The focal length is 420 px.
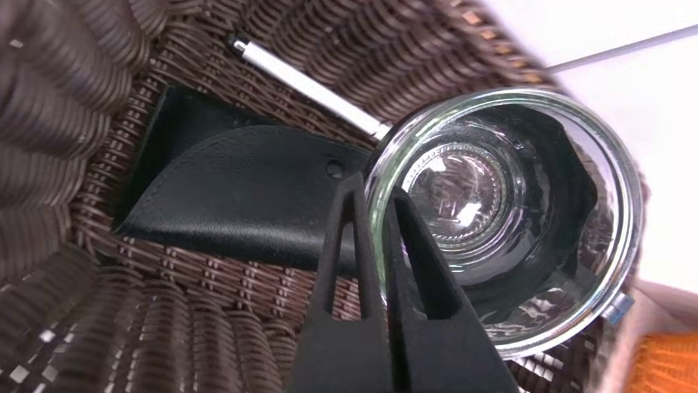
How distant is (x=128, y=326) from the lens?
0.158 m

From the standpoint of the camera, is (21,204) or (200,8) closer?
(21,204)

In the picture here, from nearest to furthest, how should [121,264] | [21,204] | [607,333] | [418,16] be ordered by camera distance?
[21,204] < [418,16] < [121,264] < [607,333]

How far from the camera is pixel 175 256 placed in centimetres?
20.6

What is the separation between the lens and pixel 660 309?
428mm

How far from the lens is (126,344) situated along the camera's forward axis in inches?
5.84

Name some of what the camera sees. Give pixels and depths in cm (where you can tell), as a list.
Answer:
- white pen (304,87): 22.3 cm
- black pouch (232,194): 17.6 cm
- glass cup (506,220)

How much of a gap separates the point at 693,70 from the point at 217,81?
21.1 centimetres

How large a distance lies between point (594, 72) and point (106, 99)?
214 millimetres

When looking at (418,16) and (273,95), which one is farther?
(273,95)

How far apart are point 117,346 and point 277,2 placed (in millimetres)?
158

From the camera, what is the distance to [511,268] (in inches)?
7.40

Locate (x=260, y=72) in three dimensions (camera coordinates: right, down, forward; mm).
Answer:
(-48, -66, 225)

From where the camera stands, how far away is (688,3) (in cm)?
14.9

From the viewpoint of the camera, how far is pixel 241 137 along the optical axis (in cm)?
18.1

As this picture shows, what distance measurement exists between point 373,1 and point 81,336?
16.6 cm

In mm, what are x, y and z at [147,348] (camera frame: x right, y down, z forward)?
(-75, 56, 152)

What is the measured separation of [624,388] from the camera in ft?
1.369
